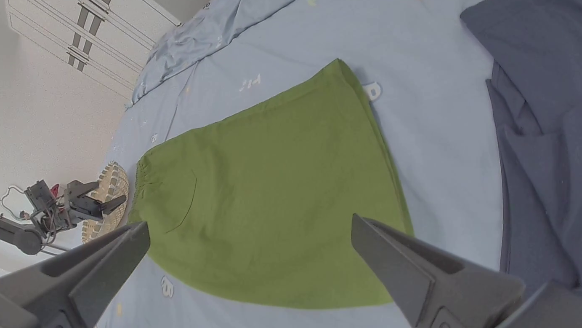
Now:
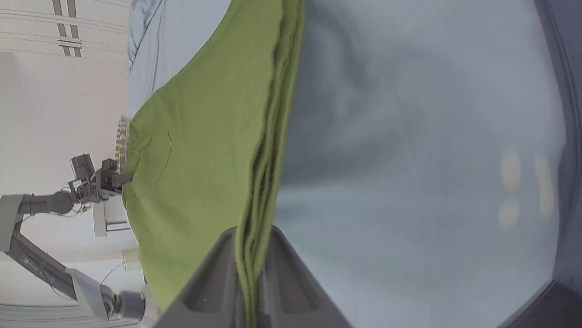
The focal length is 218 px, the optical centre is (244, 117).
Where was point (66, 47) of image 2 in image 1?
[73, 56]
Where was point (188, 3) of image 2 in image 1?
[225, 94]
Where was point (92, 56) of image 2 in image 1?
[94, 77]
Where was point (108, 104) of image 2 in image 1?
[89, 127]
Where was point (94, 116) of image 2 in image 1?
[71, 132]
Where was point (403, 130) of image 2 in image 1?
hidden
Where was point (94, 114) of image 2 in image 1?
[71, 130]
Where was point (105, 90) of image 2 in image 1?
[92, 112]
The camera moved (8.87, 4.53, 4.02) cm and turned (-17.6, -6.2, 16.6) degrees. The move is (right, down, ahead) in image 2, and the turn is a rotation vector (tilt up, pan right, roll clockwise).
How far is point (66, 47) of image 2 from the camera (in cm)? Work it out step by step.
Same point in image 1: (73, 56)
Lens distortion: too large to triangulate
Depth ~ 180.1 cm
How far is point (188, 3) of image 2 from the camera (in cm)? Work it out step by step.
Same point in image 1: (225, 94)
Lens distortion: too large to triangulate
Depth ~ 40.4 cm
